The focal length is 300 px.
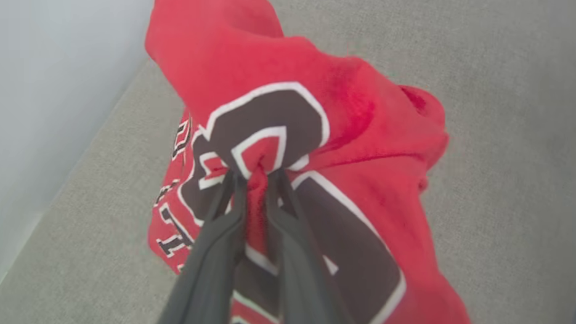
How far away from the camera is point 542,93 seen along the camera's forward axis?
13.12 inches

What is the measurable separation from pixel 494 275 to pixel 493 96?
182 millimetres

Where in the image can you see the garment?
(342, 100)

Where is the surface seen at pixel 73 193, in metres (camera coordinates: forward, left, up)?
(0.327, 0.247, -0.036)

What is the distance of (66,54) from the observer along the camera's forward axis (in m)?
0.412

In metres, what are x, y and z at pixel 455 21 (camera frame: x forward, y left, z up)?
(0.356, -0.195, 0.165)

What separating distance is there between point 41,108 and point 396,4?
1.679ft

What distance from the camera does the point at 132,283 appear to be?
0.928 feet

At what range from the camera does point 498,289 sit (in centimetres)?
27.8

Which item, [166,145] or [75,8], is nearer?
[166,145]

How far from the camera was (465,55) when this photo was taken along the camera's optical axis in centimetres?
34.2

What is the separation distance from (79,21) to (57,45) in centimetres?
4.7

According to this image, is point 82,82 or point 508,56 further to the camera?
point 82,82

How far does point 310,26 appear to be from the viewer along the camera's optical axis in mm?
358

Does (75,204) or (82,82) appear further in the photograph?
(82,82)

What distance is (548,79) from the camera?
0.338 m

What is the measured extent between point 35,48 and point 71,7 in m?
0.077

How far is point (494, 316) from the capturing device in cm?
27.3
